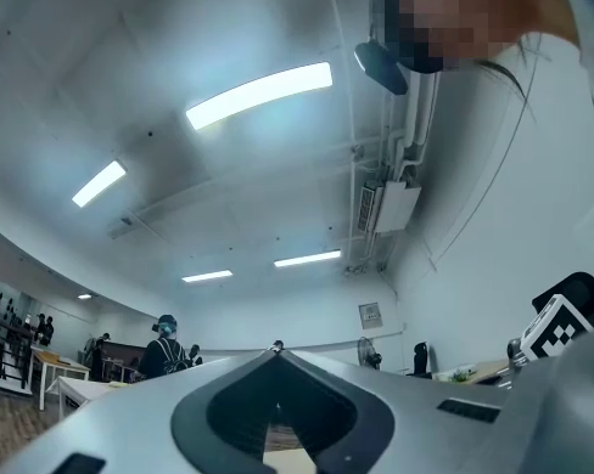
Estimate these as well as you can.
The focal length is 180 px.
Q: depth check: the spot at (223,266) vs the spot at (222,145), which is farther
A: The spot at (223,266).
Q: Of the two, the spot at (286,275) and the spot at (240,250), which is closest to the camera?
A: The spot at (240,250).
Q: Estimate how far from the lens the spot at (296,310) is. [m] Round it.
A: 4.2 m.
